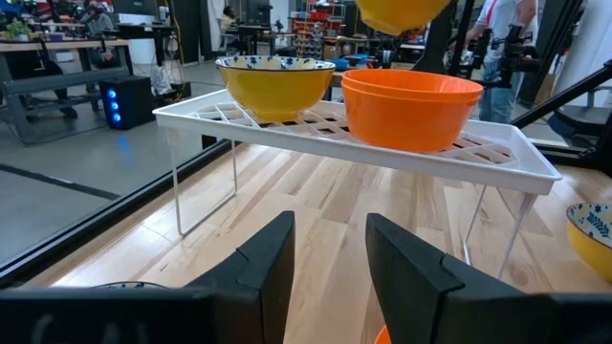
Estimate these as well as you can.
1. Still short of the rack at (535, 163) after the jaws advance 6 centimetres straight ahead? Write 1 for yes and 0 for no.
1
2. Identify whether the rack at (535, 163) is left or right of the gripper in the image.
right
